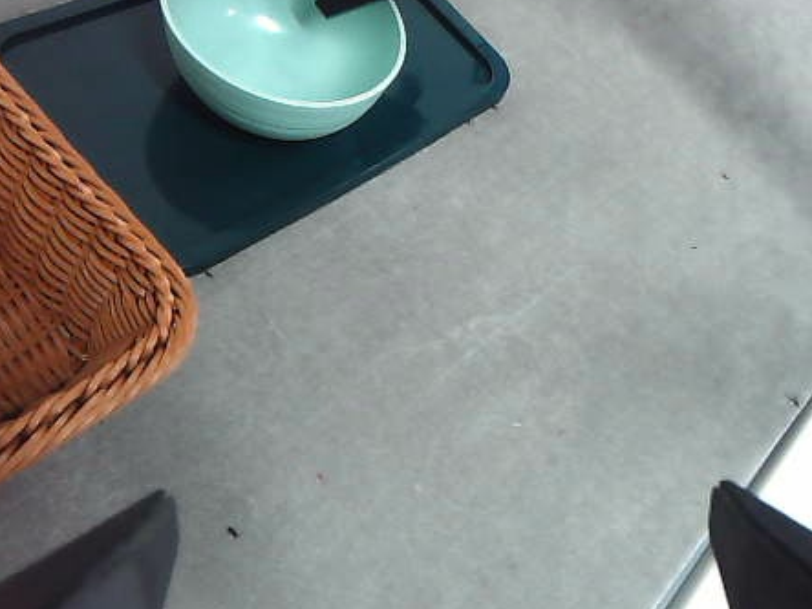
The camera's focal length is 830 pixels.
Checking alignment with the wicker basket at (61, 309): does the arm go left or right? My answer: left.
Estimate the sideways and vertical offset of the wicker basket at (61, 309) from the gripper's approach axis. It's 161 millimetres to the left and 50 millimetres down.
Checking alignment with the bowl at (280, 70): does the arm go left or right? My answer: left.
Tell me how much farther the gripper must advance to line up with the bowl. Estimated 377 millimetres.
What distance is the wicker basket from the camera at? Close to 346 millimetres.
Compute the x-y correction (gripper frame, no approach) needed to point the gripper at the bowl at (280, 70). To center the bowl at (280, 70) on the tool axis, the gripper moves 94 millimetres to the left and 34 millimetres up.
